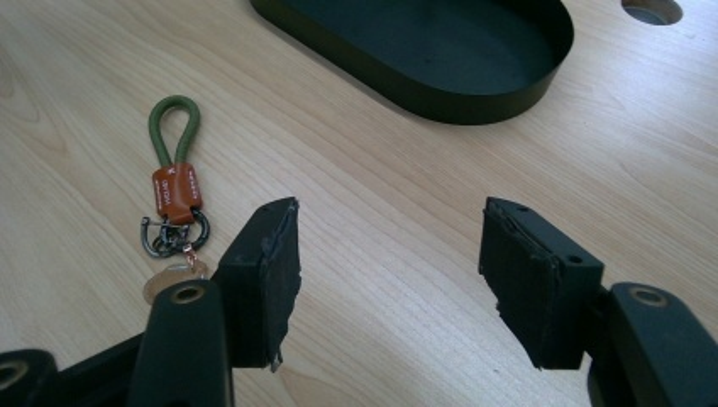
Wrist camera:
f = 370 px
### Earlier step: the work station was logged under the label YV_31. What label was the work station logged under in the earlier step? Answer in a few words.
YV_31

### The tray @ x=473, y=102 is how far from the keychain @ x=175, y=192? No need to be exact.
19 cm.

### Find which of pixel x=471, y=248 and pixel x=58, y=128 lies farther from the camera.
Pixel x=58, y=128.

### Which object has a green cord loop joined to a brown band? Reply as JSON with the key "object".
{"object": "keychain"}

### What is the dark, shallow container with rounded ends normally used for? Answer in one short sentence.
It is used for holding or carrying small items.

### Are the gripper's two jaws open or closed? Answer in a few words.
They are open.

